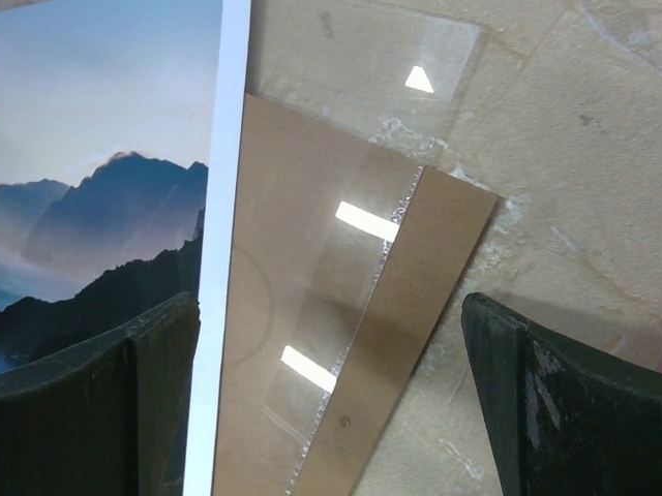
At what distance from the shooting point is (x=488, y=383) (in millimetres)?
124

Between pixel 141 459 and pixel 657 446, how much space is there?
0.334ft

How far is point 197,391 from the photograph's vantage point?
0.672 ft

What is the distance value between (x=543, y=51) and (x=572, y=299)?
3.23 inches

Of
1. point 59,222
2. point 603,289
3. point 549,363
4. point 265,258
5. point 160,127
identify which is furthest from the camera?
point 59,222

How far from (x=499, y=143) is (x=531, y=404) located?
0.091m

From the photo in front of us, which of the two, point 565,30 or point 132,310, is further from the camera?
point 132,310

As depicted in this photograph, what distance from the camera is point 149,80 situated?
0.219 m

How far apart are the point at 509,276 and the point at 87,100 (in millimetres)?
227

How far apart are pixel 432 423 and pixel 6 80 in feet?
1.008

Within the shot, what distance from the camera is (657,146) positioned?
0.438 feet

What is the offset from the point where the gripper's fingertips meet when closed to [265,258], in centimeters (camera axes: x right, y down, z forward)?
(-2.7, -1.3, 4.0)

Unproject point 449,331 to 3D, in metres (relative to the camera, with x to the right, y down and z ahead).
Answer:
(0.042, 0.030, 0.160)

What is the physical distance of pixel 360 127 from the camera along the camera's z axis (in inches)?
6.88

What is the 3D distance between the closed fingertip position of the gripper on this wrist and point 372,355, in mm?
34

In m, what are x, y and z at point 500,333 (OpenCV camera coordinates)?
(0.044, 0.022, 0.116)

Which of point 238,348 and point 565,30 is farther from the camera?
point 238,348

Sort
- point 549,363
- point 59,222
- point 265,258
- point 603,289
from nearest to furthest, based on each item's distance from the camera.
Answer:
point 549,363, point 603,289, point 265,258, point 59,222

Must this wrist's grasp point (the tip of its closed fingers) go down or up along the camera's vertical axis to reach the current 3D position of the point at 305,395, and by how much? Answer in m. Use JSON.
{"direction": "down", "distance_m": 0.042}

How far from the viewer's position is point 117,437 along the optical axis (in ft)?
0.306

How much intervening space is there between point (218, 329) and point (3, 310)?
16.6 centimetres

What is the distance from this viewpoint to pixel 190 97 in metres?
0.208

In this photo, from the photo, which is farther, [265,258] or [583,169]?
[265,258]

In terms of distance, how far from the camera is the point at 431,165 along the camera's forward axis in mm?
162

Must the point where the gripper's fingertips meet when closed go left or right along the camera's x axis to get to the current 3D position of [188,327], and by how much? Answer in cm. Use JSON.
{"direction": "left", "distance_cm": 4.4}

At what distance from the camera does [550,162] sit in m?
0.146

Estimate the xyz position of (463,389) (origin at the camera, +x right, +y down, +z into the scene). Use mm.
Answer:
(47, 50, 158)
